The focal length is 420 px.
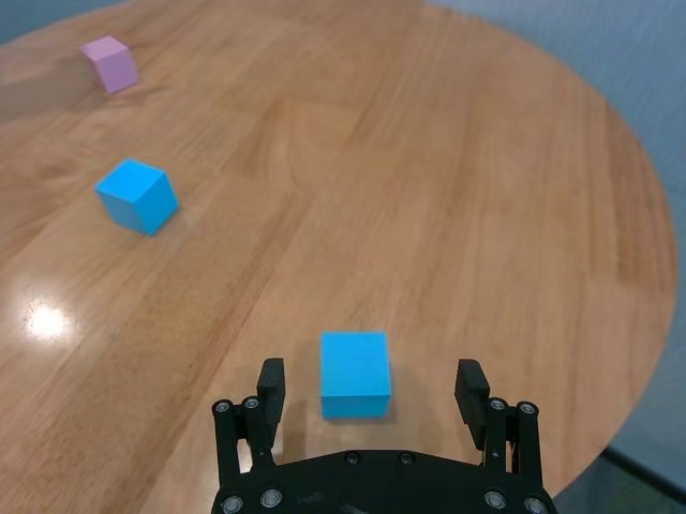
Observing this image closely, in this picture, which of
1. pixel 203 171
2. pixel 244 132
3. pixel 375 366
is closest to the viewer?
pixel 375 366

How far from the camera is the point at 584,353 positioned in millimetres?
223

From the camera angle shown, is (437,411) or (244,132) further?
(244,132)

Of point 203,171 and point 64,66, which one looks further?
point 64,66

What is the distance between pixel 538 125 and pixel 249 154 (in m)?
0.235

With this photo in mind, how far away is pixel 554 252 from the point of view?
10.41 inches

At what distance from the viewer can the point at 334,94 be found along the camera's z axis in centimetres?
36.9

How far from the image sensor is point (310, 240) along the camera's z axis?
0.878ft

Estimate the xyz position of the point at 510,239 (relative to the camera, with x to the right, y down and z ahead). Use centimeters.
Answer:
(10.8, -1.3, 27.1)

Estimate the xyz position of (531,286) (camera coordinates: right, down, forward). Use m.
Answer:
(0.111, 0.016, 0.249)

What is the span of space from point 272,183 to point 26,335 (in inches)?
6.69

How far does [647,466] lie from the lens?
816 mm

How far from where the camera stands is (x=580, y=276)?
0.253m

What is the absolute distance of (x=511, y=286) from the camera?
249mm

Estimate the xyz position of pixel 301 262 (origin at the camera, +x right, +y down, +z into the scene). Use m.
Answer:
(-0.025, 0.002, 0.257)

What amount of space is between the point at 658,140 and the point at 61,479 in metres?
0.580

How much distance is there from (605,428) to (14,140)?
0.432 metres

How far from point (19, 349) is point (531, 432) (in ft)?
0.800

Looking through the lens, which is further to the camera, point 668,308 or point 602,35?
point 602,35

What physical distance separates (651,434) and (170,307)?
879mm

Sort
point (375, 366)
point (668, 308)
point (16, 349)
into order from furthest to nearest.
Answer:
point (668, 308)
point (16, 349)
point (375, 366)

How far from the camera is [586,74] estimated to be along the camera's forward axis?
44.8 cm

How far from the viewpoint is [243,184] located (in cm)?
29.7
